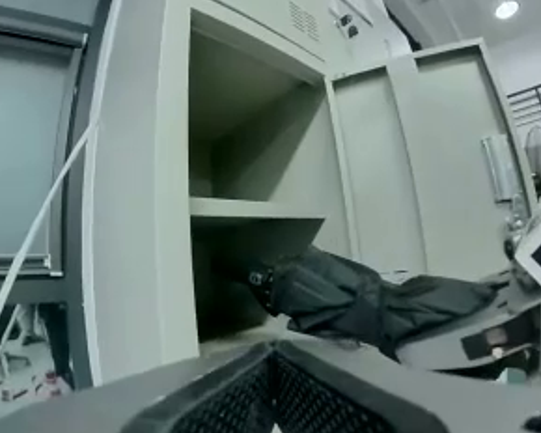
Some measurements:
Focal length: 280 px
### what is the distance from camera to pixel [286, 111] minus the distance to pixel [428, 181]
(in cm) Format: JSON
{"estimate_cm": 16.5}

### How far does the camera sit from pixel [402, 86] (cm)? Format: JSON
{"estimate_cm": 37.2}

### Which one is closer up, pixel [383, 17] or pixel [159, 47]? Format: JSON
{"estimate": "pixel [159, 47]"}

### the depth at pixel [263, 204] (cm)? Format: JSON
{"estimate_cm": 36.4}

